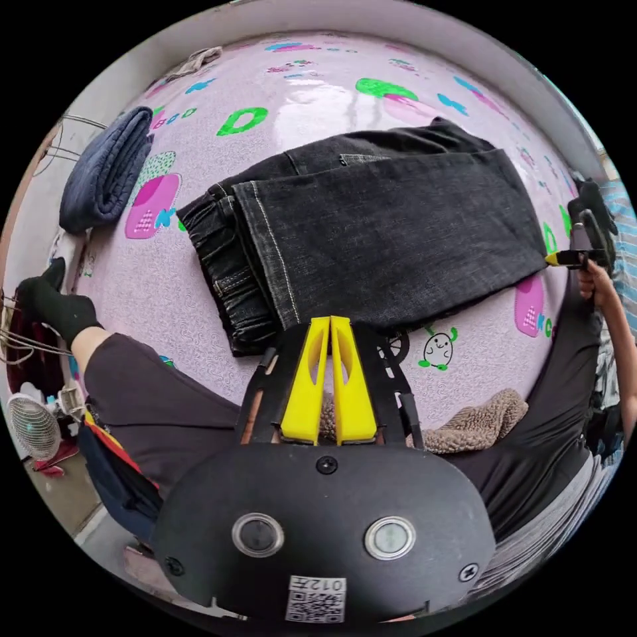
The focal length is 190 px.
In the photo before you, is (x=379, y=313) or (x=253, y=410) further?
(x=379, y=313)

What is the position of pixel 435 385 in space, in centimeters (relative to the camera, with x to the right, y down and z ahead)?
(12.9, 7.0, 18.0)

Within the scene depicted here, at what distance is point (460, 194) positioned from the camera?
147 millimetres

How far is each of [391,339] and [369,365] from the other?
10.2 centimetres

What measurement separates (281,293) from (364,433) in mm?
107

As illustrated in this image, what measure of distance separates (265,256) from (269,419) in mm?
106

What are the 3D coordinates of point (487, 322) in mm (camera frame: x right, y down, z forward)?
(203, -1, 174)

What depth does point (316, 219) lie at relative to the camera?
138mm

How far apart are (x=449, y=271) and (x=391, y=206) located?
0.262 feet

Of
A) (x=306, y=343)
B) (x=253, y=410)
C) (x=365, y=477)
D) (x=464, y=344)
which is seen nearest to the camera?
(x=365, y=477)

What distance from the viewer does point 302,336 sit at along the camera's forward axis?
0.11 metres

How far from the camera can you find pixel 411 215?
0.480 ft

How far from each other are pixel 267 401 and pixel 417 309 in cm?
12.9

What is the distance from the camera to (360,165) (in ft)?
0.45

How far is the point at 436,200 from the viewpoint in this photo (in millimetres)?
147

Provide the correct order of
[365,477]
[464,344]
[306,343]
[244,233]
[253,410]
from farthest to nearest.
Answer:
[464,344], [244,233], [306,343], [253,410], [365,477]

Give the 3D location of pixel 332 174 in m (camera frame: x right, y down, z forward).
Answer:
(0.010, -0.133, 0.136)

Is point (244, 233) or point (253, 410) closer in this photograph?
point (253, 410)

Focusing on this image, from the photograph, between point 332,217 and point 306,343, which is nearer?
point 306,343

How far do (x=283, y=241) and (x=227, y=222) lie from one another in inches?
2.07

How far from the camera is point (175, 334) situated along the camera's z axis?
0.18m

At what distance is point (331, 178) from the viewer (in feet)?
0.45

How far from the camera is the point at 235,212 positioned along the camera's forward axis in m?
0.12
